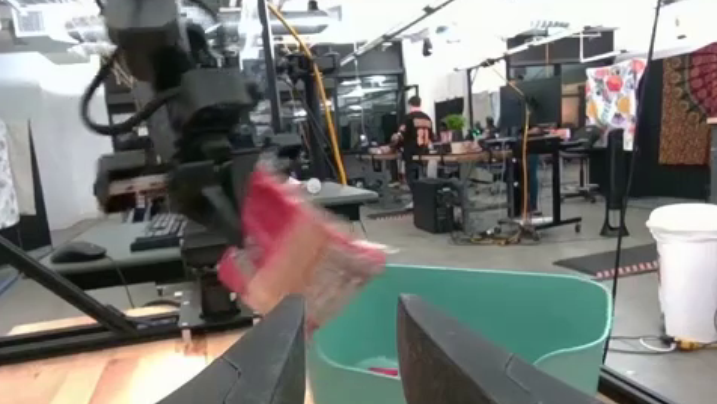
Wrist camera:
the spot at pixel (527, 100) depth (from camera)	3867 mm.
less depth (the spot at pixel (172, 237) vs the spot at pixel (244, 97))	The spot at pixel (244, 97).
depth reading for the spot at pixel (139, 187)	389 mm.
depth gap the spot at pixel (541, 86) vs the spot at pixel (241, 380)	3815 mm.
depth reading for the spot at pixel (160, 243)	1019 mm.
